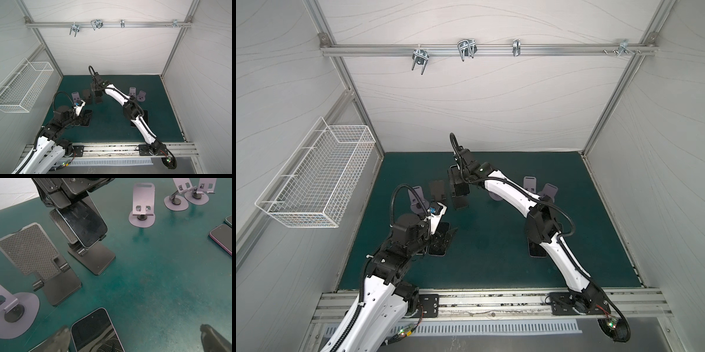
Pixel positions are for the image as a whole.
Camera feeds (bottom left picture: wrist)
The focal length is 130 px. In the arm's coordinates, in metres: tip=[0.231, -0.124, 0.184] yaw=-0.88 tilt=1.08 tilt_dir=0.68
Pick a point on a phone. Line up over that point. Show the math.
Phone: at (84, 225)
Spot straight below the gripper: (132, 348)
Gap right in the picture ~ -0.098 m
Gap up in the picture ~ 0.198 m
Picture right, in the arm's axes = (cos(yaw), sin(yaw)) = (cos(-0.88), sin(-0.88)) = (0.637, -0.771)
Picture up, in the arm's axes = (-sin(yaw), cos(yaw)) = (0.771, 0.637)
Move = gap right * picture right + gap up * picture up = -0.098 * (0.637, -0.771) + 0.198 * (0.771, 0.637) = (0.090, 0.202) m
Target = tip + move = (0.231, -0.124) + (0.090, 0.202) = (0.321, 0.078) m
Distance to move = sqrt(0.090**2 + 0.202**2) = 0.221 m
Already lined up (within 0.02 m)? 0.221 >= 0.02, so no
